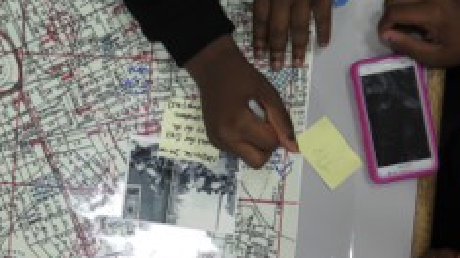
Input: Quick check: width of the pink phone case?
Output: 0.08 m or so.
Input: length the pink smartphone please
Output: I'd guess 0.13 m.
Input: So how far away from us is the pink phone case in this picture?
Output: Looks like 1.24 m.
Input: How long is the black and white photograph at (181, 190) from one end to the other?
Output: It comes to about 0.12 m.
